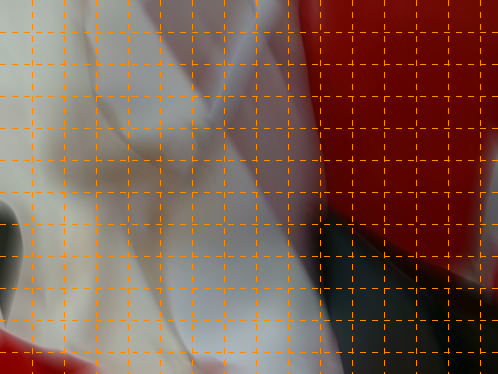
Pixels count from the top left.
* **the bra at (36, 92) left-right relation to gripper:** Left
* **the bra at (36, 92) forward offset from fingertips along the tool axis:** 0.7 centimetres
